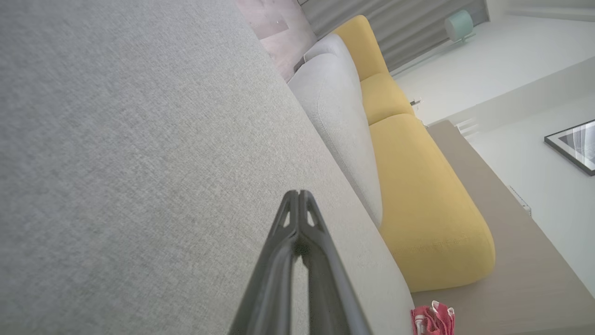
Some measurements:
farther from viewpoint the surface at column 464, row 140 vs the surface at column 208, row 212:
surface at column 464, row 140
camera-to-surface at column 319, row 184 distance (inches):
12.9
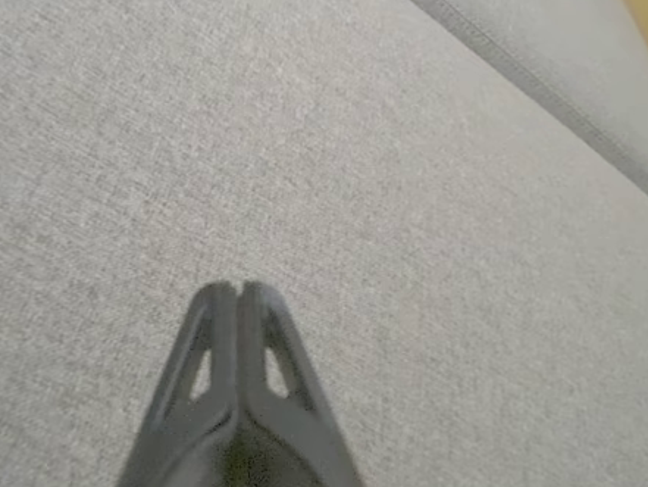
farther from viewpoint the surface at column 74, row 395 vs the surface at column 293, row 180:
surface at column 293, row 180
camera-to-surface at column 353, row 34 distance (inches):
12.9
